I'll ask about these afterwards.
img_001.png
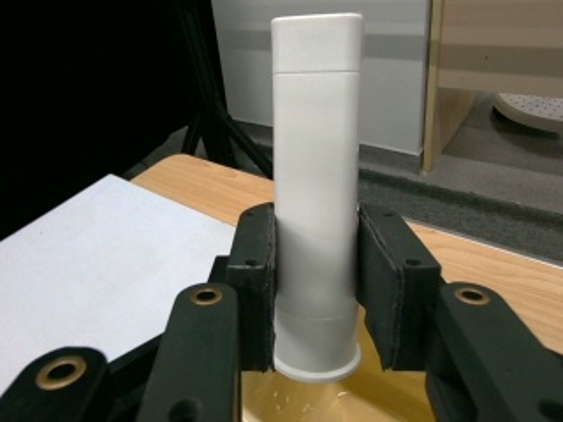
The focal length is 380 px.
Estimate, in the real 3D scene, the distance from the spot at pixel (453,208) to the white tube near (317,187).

1.3 metres

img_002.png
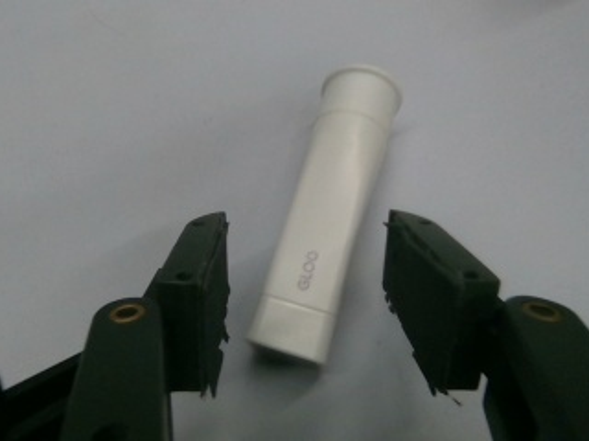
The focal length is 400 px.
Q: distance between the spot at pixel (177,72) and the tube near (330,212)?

0.1 metres

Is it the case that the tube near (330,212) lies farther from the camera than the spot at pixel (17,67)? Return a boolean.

false

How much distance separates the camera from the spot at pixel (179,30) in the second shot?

0.2 metres

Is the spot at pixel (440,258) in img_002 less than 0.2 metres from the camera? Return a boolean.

true

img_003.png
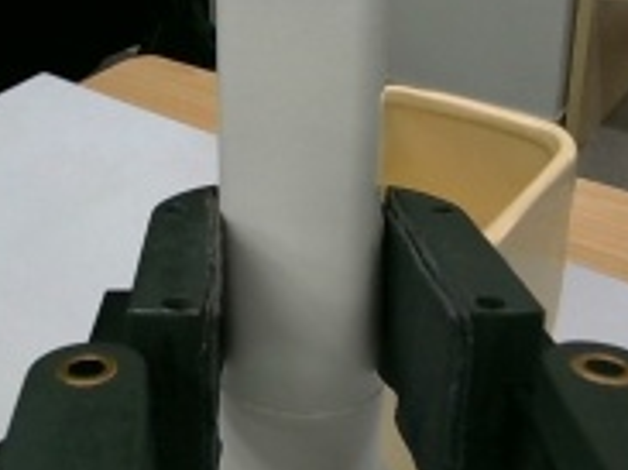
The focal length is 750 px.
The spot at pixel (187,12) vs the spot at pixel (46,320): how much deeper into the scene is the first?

1.1 metres

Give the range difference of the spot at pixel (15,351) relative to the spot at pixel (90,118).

-0.2 metres

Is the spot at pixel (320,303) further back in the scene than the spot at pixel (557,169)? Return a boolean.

false

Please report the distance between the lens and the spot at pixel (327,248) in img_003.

0.1 metres

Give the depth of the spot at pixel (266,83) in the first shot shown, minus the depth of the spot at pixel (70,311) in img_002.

1.4 metres

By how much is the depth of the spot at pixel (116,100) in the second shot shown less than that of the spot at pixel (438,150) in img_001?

1.2 metres

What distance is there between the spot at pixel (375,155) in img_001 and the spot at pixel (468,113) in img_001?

0.5 metres

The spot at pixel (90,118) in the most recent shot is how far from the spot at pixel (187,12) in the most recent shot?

1.1 metres

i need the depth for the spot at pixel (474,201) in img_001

1.2 metres

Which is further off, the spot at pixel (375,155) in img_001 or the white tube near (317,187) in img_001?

the spot at pixel (375,155) in img_001

